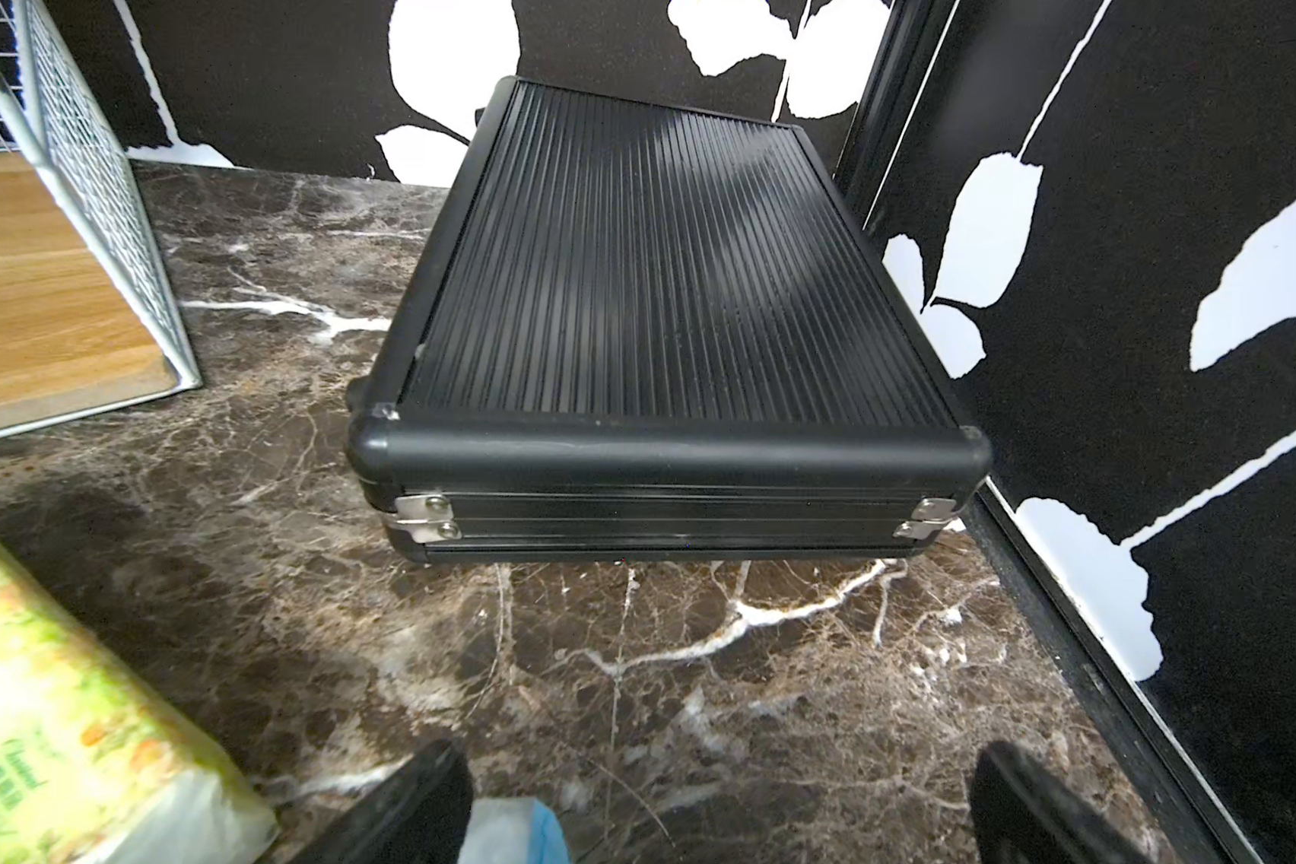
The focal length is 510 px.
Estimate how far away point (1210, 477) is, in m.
0.240
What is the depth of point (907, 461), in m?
0.174
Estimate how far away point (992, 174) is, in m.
0.338
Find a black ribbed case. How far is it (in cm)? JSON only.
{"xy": [657, 378], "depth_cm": 17.1}
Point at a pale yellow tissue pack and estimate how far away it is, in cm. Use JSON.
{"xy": [130, 822], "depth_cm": 10.0}
